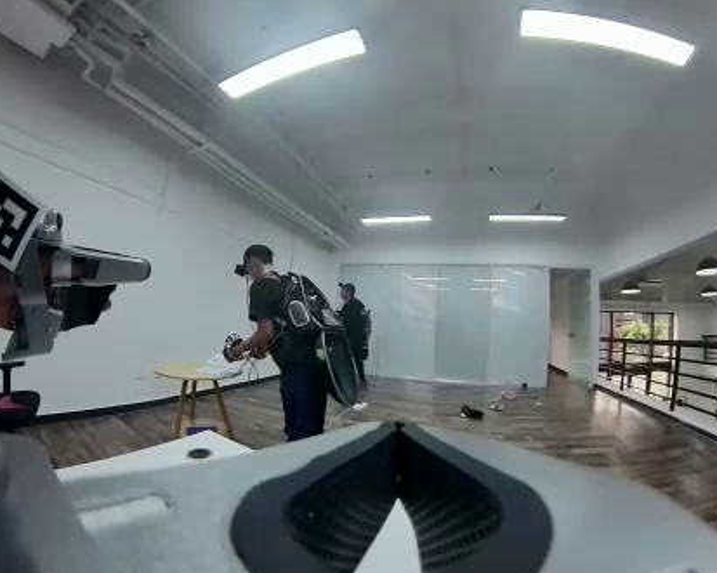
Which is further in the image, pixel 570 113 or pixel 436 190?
pixel 436 190

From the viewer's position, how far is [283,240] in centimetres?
409.0

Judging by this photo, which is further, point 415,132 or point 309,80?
point 415,132

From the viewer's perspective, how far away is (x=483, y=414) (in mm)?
2515

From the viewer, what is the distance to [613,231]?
10.135 feet

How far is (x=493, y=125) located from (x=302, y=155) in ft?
8.700

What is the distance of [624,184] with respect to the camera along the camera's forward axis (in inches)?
106.27

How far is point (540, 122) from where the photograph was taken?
2370mm

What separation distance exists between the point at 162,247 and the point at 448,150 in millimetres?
3558

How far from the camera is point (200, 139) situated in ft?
7.069

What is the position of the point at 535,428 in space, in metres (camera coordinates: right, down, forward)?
(1.733, 1.414, 2.056)

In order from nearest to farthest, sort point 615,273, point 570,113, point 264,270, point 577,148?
point 264,270
point 570,113
point 577,148
point 615,273

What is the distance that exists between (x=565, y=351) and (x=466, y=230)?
3103 millimetres

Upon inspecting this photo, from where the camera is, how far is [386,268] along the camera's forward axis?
496.4cm

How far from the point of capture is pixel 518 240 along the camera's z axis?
13.465ft

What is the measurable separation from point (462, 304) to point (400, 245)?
1.605 meters

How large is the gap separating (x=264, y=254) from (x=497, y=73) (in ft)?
8.687

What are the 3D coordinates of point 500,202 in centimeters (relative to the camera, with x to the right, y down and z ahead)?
(250.3, -156.1, 423.6)

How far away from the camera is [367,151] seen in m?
3.589

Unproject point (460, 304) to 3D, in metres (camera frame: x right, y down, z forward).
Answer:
(1.757, 0.305, 4.318)

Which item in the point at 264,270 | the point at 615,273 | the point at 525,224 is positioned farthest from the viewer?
the point at 525,224

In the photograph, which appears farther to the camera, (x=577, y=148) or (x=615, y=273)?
(x=615, y=273)

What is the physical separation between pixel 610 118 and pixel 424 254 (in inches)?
137.12
